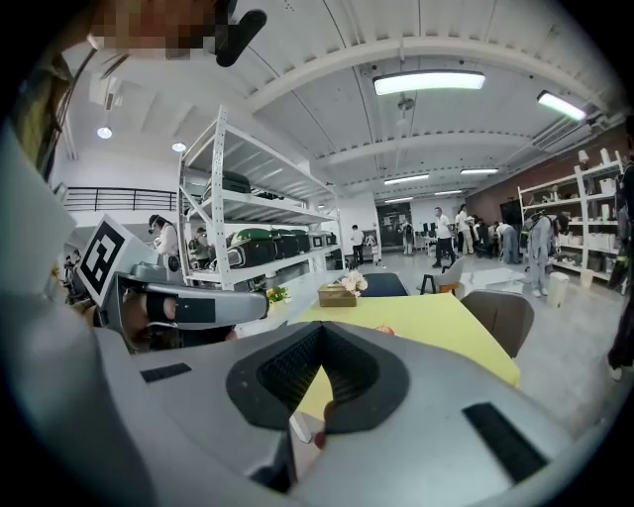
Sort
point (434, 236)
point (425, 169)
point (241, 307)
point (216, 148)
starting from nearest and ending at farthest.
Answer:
point (241, 307) → point (216, 148) → point (425, 169) → point (434, 236)

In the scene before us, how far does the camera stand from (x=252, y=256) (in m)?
0.863

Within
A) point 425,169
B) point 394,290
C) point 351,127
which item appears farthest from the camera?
point 425,169

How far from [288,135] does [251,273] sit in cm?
242.5

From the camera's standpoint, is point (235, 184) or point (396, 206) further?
point (396, 206)

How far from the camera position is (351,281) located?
0.734 m

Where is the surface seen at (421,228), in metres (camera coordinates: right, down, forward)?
(4.207, -0.915, 5.574)

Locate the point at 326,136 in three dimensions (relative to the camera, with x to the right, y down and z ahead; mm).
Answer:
(94, -2015, 2277)

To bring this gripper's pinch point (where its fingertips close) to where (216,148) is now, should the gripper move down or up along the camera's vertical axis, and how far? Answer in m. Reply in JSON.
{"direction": "up", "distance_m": 0.578}

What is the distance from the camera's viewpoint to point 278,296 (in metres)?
1.028

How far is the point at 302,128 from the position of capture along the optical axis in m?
2.010

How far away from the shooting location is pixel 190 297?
93 millimetres

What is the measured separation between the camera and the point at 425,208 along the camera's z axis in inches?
213.31

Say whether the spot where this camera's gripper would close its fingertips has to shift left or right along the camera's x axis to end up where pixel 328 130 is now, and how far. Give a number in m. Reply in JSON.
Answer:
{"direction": "right", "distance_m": 0.130}

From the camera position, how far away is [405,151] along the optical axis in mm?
2760

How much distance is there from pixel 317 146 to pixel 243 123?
1.522m

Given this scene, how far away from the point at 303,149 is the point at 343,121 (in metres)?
0.909

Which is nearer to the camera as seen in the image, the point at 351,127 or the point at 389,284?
the point at 389,284

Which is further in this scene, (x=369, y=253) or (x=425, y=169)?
(x=369, y=253)

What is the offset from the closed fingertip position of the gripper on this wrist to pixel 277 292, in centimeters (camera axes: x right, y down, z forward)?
(-30.3, 25.3, 92.6)

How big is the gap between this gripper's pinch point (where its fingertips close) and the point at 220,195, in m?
0.777

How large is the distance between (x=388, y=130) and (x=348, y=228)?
3858 millimetres

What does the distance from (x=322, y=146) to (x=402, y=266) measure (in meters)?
3.986

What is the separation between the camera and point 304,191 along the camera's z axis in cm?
207.6

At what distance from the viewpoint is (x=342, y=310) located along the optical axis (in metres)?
0.751

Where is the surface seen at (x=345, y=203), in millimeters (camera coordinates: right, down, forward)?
(954, -1840, 5729)

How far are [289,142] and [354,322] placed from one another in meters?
2.662
